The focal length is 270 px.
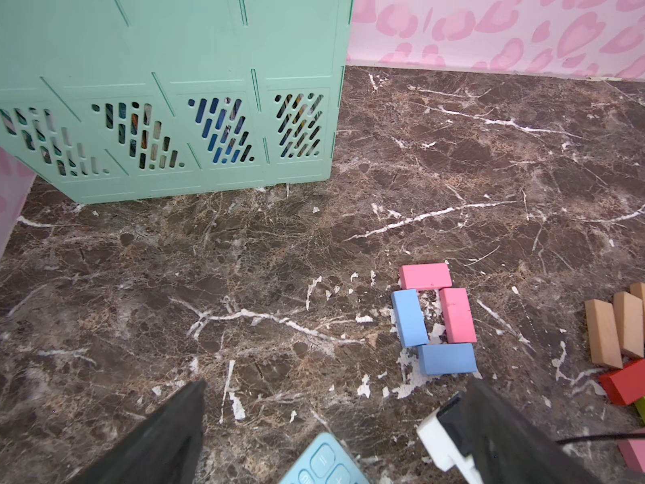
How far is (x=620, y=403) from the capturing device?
0.295 meters

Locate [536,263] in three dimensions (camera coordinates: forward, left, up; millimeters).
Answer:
(364, -299, -28)

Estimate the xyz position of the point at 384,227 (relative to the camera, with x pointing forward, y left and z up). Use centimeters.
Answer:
(37.3, -8.6, 1.8)

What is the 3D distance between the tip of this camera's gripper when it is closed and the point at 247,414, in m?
0.234

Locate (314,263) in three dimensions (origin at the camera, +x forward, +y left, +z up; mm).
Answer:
(347, 10, -26)

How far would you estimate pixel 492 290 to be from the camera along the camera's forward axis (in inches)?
13.61

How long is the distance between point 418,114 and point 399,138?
6.8 centimetres

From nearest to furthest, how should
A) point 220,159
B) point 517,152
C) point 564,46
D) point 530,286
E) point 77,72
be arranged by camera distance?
1. point 77,72
2. point 220,159
3. point 530,286
4. point 517,152
5. point 564,46

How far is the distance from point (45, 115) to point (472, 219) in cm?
48.8

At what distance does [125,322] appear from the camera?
1.019 feet

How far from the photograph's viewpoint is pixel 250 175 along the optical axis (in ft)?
1.179

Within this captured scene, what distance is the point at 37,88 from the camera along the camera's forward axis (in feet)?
0.752

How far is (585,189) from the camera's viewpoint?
41.8 centimetres

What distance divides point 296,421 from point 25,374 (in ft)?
0.911

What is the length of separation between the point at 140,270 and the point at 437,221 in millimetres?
389

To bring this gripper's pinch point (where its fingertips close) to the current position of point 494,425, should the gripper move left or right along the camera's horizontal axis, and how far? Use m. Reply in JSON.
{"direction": "right", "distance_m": 0.046}

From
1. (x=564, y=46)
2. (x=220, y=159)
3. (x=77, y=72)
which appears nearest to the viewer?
(x=77, y=72)

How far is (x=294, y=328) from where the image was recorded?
0.316 metres

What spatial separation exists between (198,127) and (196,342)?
0.215 m

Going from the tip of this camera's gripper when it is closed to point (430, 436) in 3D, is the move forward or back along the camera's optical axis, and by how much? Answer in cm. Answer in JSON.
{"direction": "forward", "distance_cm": 10.5}

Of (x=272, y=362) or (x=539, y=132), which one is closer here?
(x=272, y=362)

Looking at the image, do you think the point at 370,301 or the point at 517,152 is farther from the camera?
the point at 517,152

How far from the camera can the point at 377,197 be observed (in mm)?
390

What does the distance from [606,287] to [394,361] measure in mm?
321

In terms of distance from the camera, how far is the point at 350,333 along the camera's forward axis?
317 mm

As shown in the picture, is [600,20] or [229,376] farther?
[600,20]

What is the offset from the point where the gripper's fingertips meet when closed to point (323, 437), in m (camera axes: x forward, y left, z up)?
(0.171, 0.003, -0.130)
